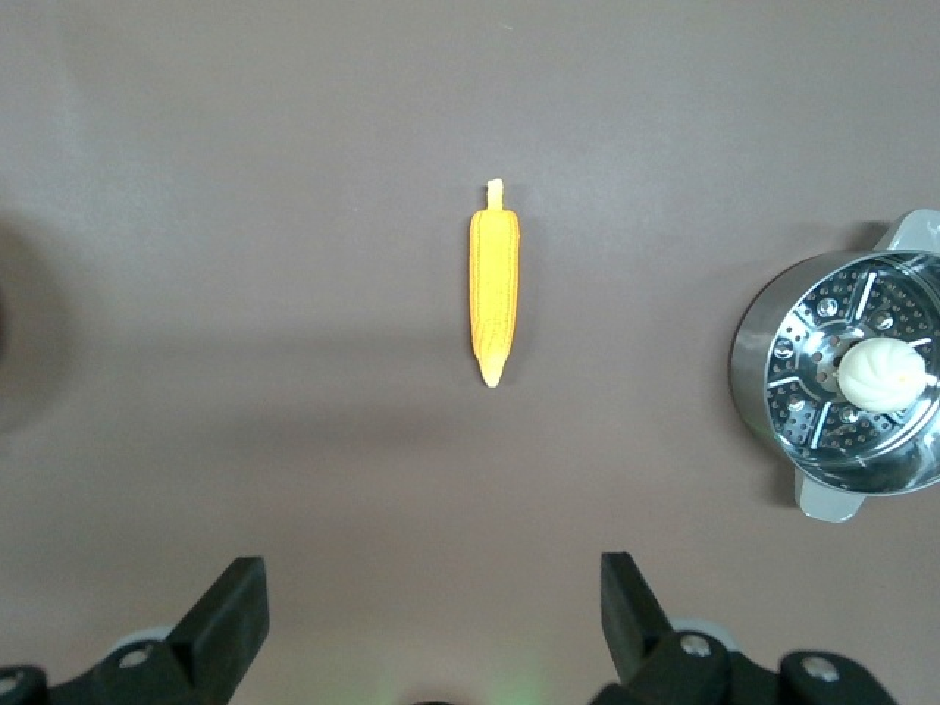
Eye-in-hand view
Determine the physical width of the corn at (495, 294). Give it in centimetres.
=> To grasp the corn at (495, 294), the gripper must open about 5.0 cm.
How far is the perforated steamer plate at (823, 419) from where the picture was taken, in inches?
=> The camera sees the perforated steamer plate at (823, 419) at a depth of 24.3 in.
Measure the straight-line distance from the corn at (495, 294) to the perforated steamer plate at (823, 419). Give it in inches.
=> The distance from the corn at (495, 294) to the perforated steamer plate at (823, 419) is 15.2 in.
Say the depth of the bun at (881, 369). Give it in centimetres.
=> Along the camera's viewing axis, the bun at (881, 369) is 57.0 cm out.
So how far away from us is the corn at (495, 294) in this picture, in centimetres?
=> The camera is separated from the corn at (495, 294) by 56.4 cm.
